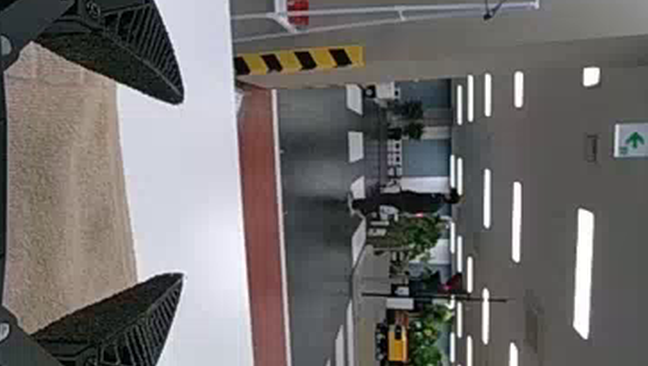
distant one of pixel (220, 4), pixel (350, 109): pixel (350, 109)
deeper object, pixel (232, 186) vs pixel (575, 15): pixel (575, 15)
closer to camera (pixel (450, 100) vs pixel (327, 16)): pixel (327, 16)
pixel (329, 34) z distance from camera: 2.0 meters
